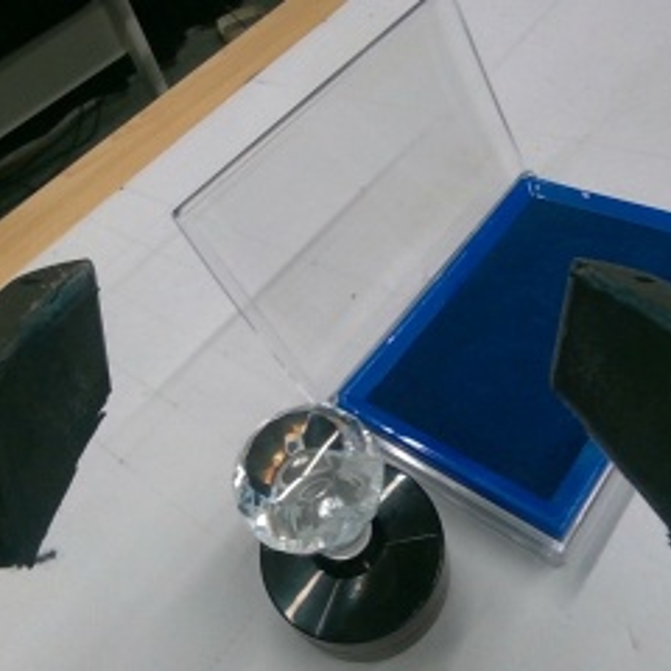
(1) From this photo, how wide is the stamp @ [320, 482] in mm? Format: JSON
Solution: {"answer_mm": 51}
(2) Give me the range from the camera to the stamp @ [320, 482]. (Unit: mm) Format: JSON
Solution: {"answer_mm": 130}
